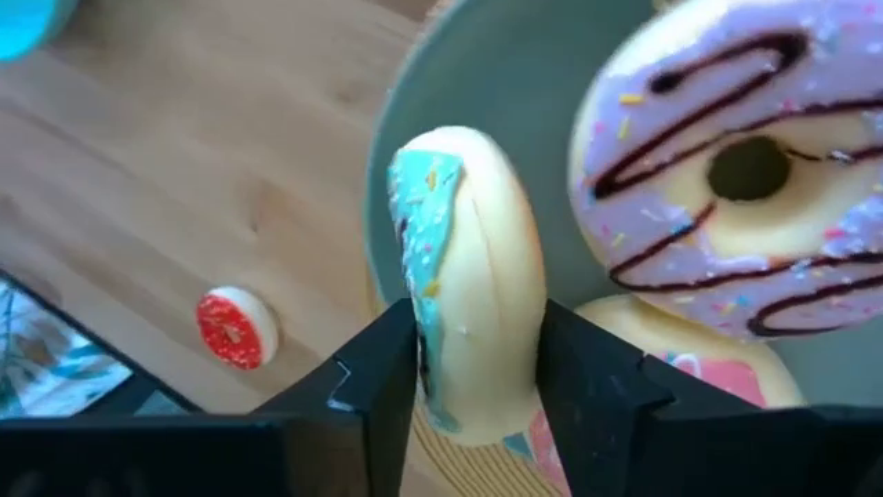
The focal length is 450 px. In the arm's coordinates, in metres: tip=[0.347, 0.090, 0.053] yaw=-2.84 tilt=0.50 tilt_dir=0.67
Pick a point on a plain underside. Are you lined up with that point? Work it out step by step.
Plain underside: pixel (518, 289)
Where the gripper would land: (483, 325)
Offset right in the image ≈ 0.009 m
Offset up in the image ≈ 0.019 m
Image right, in the arm's axes = (cos(yaw), sin(yaw)) = (cos(-2.84), sin(-2.84)) = (-0.955, -0.297)
Image up, in the arm's axes = (-sin(yaw), cos(yaw)) = (0.297, -0.955)
Move = offset right × image right + offset up × image up = 0.009 × (-0.955, -0.297) + 0.019 × (0.297, -0.955) = (-0.003, -0.021) m
New position = tip + move = (0.347, 0.090) + (-0.003, -0.021) = (0.344, 0.069) m
Length of the move = √((-0.003)² + (-0.021)²) = 0.021 m
Lined up (within 0.02 m)? 0.021 ≥ 0.02, so no
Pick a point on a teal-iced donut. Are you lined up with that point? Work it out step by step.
Teal-iced donut: pixel (462, 262)
Where the gripper would land: (483, 325)
Offset right in the image ≈ -0.001 m
Offset up in the image ≈ 0.024 m
Image right, in the arm's axes = (cos(yaw), sin(yaw)) = (cos(-2.84), sin(-2.84)) = (-0.955, -0.297)
Image up, in the arm's axes = (-sin(yaw), cos(yaw)) = (0.297, -0.955)
Move = offset right × image right + offset up × image up = -0.001 × (-0.955, -0.297) + 0.024 × (0.297, -0.955) = (0.008, -0.023) m
New position = tip + move = (0.347, 0.090) + (0.008, -0.023) = (0.355, 0.067) m
Length of the move = √(0.008² + (-0.023)²) = 0.024 m
Lined up (within 0.02 m)? 0.024 ≥ 0.02, so no
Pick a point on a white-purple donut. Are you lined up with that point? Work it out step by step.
White-purple donut: pixel (747, 164)
Where the gripper would land: (483, 325)
Offset right in the image ≈ 0.048 m
Offset up in the image ≈ 0.035 m
Image right, in the arm's axes = (cos(yaw), sin(yaw)) = (cos(-2.84), sin(-2.84)) = (-0.955, -0.297)
Image up, in the arm's axes = (-sin(yaw), cos(yaw)) = (0.297, -0.955)
Move = offset right × image right + offset up × image up = 0.048 × (-0.955, -0.297) + 0.035 × (0.297, -0.955) = (-0.035, -0.048) m
New position = tip + move = (0.347, 0.090) + (-0.035, -0.048) = (0.312, 0.042) m
Length of the move = √((-0.035)² + (-0.048)²) = 0.059 m
Lined up (within 0.02 m)? 0.059 ≥ 0.02, so no
